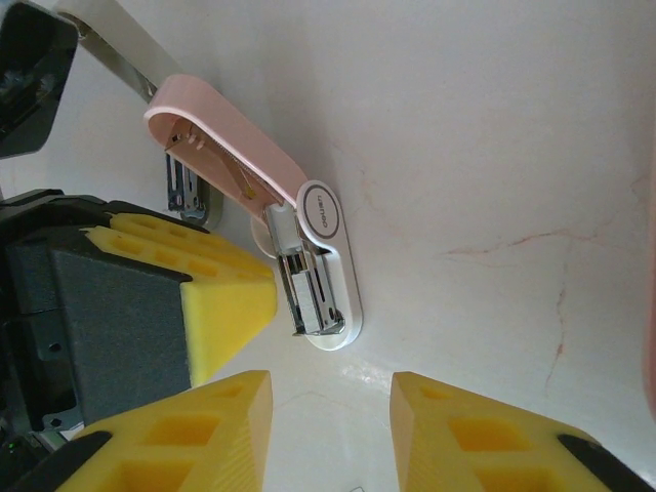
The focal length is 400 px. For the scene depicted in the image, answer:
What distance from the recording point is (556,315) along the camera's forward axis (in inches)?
4.73

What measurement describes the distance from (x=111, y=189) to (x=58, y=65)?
0.517 ft

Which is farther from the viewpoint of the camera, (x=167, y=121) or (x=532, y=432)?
(x=167, y=121)

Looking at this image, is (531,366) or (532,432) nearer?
(532,432)

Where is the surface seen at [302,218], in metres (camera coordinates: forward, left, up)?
(0.143, 0.008, 0.010)

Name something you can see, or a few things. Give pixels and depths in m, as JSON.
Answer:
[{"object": "stapler", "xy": [326, 238], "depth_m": 0.151}]

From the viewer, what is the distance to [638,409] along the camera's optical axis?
11.0 centimetres

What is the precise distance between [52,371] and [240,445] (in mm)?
93

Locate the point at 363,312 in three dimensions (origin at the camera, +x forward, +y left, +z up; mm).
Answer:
(160, -15, -26)

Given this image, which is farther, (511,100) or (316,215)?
(316,215)

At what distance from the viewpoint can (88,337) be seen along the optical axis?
0.112m

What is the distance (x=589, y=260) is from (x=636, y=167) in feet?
0.090

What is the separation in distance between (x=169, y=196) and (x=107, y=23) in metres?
0.078

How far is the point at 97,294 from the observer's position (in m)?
0.109

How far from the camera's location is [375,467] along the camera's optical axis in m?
0.161

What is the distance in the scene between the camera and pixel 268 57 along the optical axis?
182mm

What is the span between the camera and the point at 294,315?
15.6 centimetres

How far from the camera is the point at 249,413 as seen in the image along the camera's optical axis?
2.80 inches
